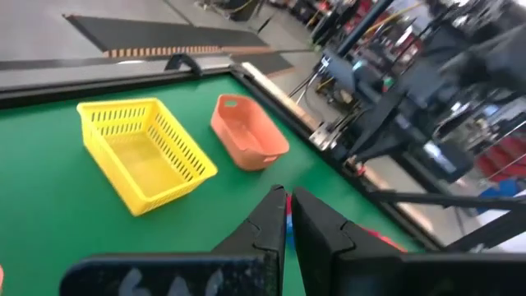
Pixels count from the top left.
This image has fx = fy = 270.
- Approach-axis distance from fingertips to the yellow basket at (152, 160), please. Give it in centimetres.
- Depth-wise, along the approach, the yellow basket at (152, 160) lies in front of the fingers by 26.4 cm.
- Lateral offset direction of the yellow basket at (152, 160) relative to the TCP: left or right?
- In the photo, the yellow basket at (152, 160) is found to the left of the gripper.
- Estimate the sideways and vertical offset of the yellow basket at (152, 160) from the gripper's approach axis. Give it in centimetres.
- The alignment correction needed for the yellow basket at (152, 160) in the gripper's frame is 17.7 cm to the left and 9.2 cm down.
